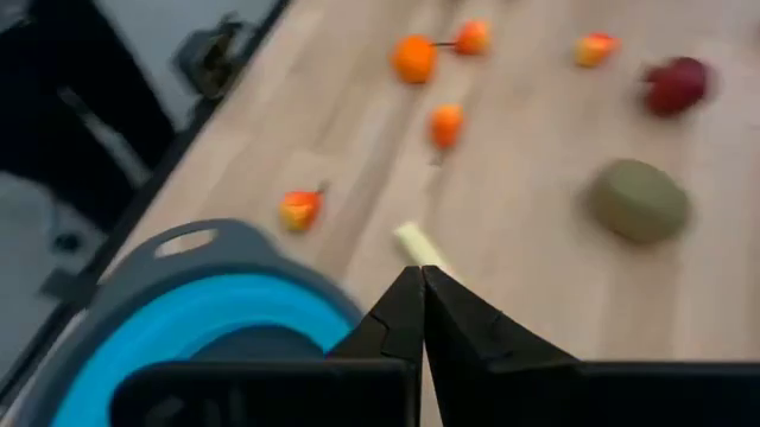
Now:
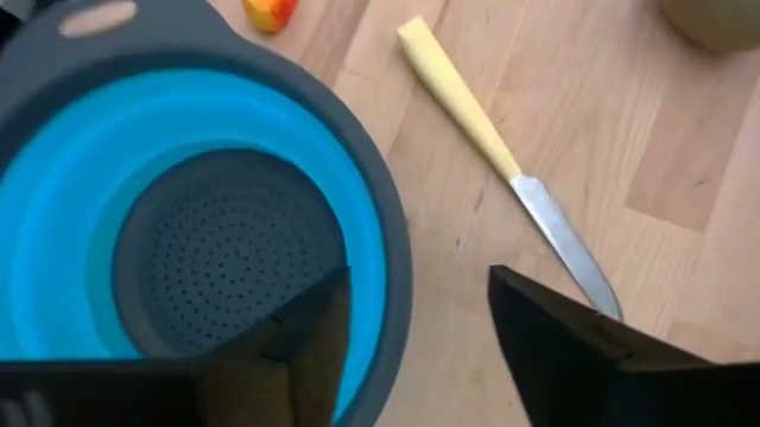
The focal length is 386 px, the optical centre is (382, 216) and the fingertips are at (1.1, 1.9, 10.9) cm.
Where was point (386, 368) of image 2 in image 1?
out of view
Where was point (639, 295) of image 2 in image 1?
out of view
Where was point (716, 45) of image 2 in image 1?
[639, 237]
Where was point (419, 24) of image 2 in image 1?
[413, 228]
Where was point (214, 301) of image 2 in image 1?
out of view
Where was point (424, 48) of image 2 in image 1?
[417, 246]
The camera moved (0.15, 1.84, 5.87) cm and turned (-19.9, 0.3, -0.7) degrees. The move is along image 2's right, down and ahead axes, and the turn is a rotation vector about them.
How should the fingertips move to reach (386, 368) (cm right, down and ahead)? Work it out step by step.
Same point in image 1: out of view, so can't triangulate
Estimated depth ~ 14.4 cm
Right of the camera = (x - centre x) * depth / focal length = (386 - 382) * 14.4 / 386 = 0.1 cm
Down from the camera = (y - centre y) * depth / focal length = (368 - 216) * 14.4 / 386 = 5.7 cm
Offset = (right, down, depth) - fingertips = (0.1, 5.7, 14.4) - (1.1, 1.9, 10.9) = (-1.0, 3.8, 3.5) cm
Is that point where the fingertips would close? no
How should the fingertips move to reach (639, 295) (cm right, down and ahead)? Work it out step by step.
Same point in image 1: out of view, so can't triangulate
Estimated depth ~ 21.8 cm
Right of the camera ~ 14.7 cm
Down from the camera ~ 4.5 cm
Offset = (right, down, depth) - fingertips = (14.7, 4.5, 21.8) - (1.1, 1.9, 10.9) = (13.6, 2.6, 10.9) cm
Is that point where the fingertips would close? no
